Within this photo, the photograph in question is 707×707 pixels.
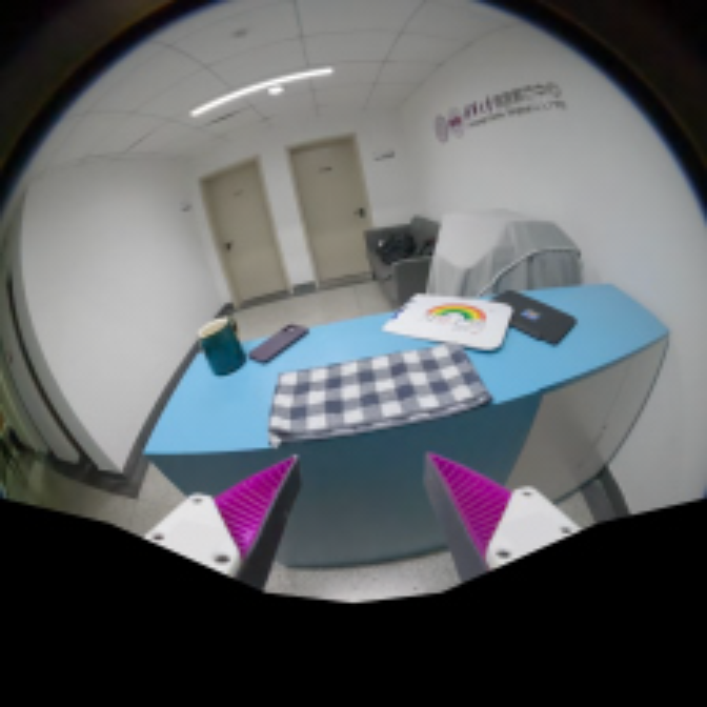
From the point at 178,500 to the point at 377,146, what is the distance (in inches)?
165.36

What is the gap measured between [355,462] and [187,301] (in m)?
3.093

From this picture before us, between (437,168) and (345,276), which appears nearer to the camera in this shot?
(437,168)

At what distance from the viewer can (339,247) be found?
3649 millimetres

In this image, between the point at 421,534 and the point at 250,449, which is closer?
the point at 250,449

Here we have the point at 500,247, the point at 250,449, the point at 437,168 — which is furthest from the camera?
the point at 437,168

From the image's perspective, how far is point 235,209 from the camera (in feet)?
10.319

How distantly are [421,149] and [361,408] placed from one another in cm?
321.7

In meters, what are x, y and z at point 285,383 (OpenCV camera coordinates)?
(-0.140, 0.063, 0.554)

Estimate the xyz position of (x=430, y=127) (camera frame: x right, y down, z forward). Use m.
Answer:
(0.786, -2.299, 2.014)

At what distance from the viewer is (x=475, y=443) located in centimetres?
50.1

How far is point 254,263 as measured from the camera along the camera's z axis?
3585mm

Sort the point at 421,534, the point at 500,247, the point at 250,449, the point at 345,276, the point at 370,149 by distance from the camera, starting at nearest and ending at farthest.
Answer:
the point at 250,449 < the point at 421,534 < the point at 500,247 < the point at 370,149 < the point at 345,276

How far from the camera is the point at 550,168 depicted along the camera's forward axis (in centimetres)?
89.6

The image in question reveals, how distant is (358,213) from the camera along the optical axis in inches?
135.06

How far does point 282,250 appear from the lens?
348.4cm

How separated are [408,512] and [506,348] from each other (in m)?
0.489

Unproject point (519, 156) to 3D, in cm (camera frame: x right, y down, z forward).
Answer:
(100.6, -119.6, 110.2)

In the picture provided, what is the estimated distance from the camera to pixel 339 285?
3837mm

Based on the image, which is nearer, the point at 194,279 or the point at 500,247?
the point at 500,247

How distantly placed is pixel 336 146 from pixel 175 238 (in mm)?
2344

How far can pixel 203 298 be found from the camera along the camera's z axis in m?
3.177

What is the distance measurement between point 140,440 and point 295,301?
101.71 inches
